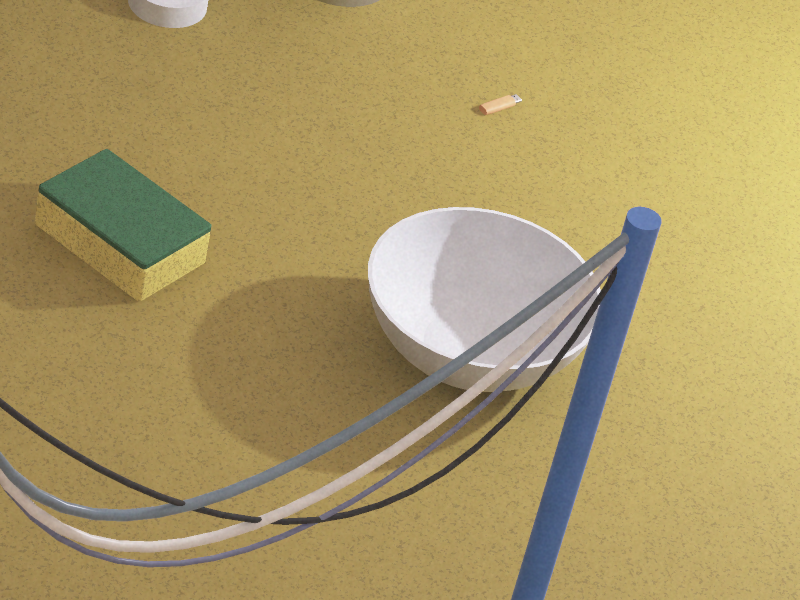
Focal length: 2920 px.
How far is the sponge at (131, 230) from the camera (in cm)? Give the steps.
Actual span ≈ 11.2 cm
Edges: (58, 175), (187, 272)
Apparent span = √((187 − 58)² + (272 − 175)²) = 161 px
Depth = focal length × actual span / apparent span = 2920 × 11.2 / 161 = 203.1 cm
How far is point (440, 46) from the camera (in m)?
2.256
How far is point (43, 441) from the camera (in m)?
1.866
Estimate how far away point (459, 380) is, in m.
1.925
